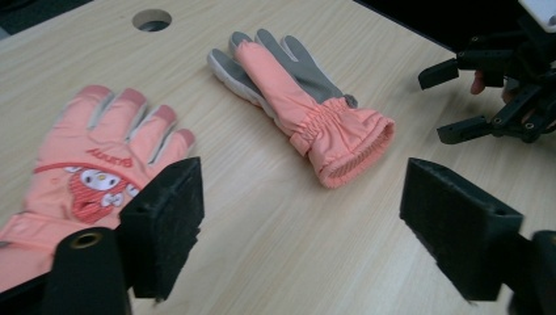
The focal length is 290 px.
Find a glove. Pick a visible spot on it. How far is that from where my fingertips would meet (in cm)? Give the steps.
Where the fingertips would meet: pixel (302, 176), depth ≈ 11.4 cm
Glove: pixel (338, 134), depth ≈ 25.4 cm
Forward = object depth − fingertip depth = 25.4 − 11.4 = 14.0 cm
Right of the fingertips ≈ 4.5 cm
Down from the fingertips ≈ -2.8 cm
Straight-line distance = √(forward² + right² + down²) = √(14.0² + 4.5² + (-2.8)²) = 15.0 cm
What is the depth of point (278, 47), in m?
0.34
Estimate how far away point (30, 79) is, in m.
0.30
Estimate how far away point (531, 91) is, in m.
0.25
